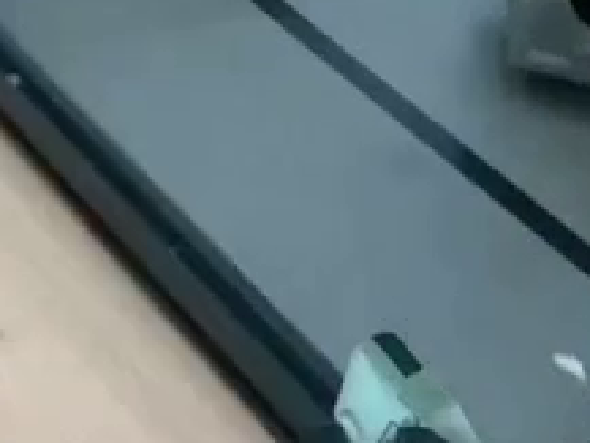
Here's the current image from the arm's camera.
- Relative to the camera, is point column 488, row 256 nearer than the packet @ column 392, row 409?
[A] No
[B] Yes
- A
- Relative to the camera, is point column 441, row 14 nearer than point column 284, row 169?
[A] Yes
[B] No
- B
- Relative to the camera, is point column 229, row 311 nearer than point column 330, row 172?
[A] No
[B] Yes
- B
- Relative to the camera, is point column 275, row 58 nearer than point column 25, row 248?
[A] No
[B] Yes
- A
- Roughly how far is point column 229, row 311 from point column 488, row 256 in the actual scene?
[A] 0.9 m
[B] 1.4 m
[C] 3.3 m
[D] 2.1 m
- B
